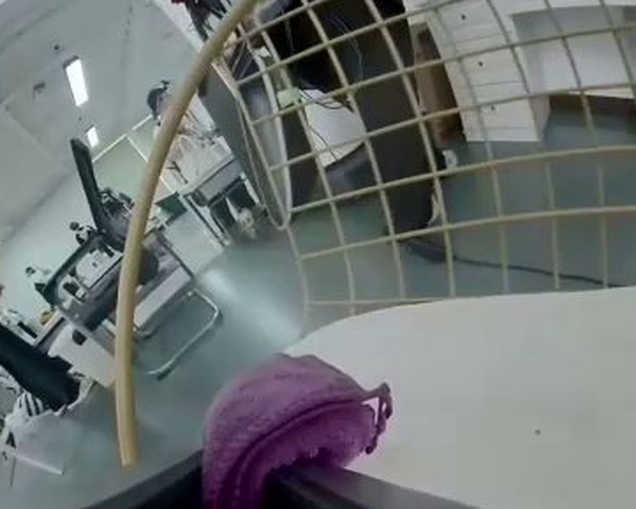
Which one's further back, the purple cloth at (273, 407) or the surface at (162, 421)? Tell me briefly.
It would be the surface at (162, 421).
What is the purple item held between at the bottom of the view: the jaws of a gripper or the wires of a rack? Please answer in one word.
Gripper
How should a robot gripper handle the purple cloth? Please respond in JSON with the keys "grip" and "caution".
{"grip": "Pinch a fold of the fabric firmly between the fingers.", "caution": "Keep the loose fabric and its loop from snagging on nearby objects."}
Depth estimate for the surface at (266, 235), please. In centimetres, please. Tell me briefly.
I'd estimate 174.2 centimeters.
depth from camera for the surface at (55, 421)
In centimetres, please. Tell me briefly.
I'd say 99.3 centimeters.
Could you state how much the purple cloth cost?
The price of the purple cloth cannot be determined from the photo.
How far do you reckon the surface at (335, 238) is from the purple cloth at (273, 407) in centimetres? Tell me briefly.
roughly 126.8 centimeters
